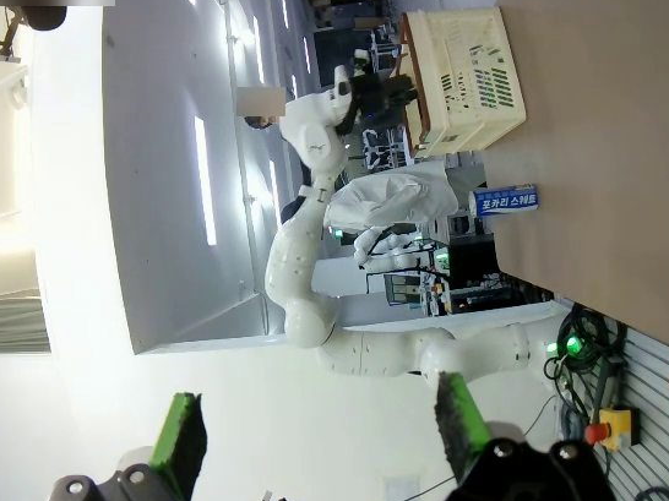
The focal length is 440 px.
<question>In this photo, does the basket @ (467, 71) lie less than 4 ft from the point the shot was taken from? Answer yes or no.</question>
<answer>yes</answer>
<question>Distance of the Pocari can @ (504, 200) from camera < 5.6 ft? Answer yes or no.</question>
<answer>yes</answer>
<question>Estimate the camera's range to point (658, 252). (Unit: feet) Leave out the unit.</question>
<answer>1.3</answer>
<question>How far does the camera sit from point (207, 3)? (Unit: feet) Leave out the unit.</question>
<answer>11.0</answer>
